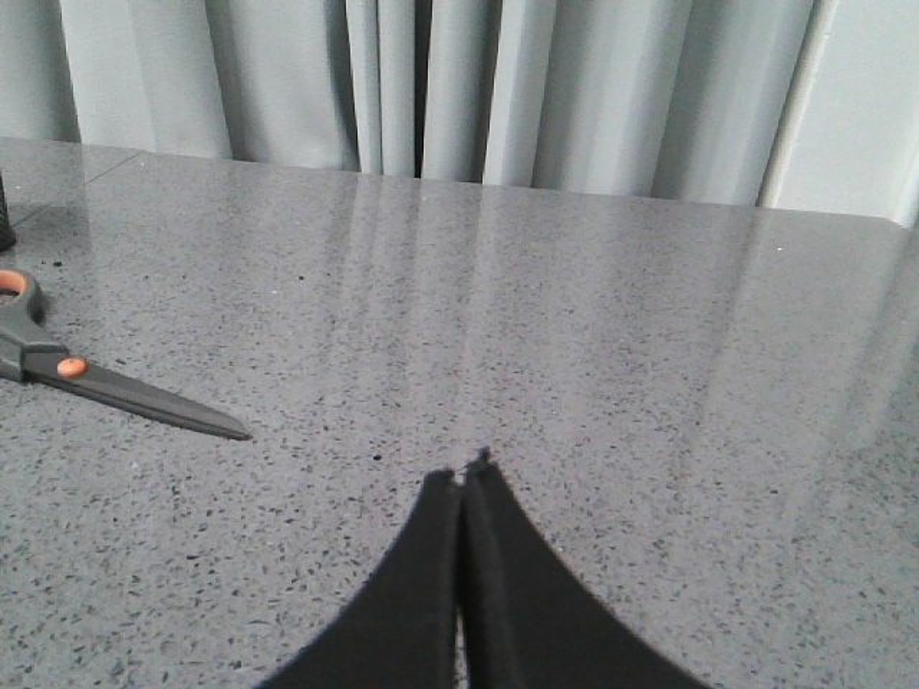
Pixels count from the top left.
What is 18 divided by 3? It's 6.
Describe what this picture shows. A pair of grey and orange scissors lies at the left of a speckled grey surface, with pale vertical folds or panels behind it and a dark pointed gripper at the bottom.
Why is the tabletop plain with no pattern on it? It isn't plain; it's speckled.
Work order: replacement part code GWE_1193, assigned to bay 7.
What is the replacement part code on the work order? The replacement part code is GWE_1193.
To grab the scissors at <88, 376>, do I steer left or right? Left.
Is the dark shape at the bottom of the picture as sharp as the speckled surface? No, the dark shape looks blurrier than the surface around it.
